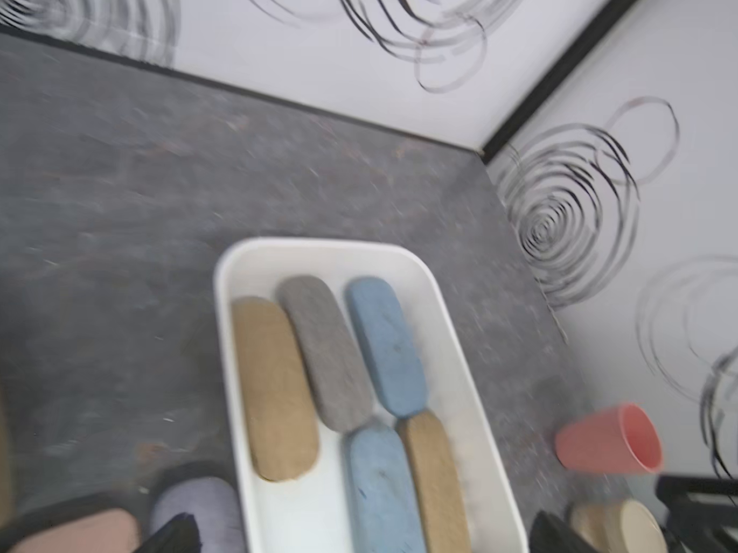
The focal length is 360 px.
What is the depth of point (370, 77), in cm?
59.3
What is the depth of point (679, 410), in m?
0.560
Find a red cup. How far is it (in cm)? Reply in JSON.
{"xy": [608, 440], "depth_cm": 45.0}
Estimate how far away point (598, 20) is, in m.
0.609
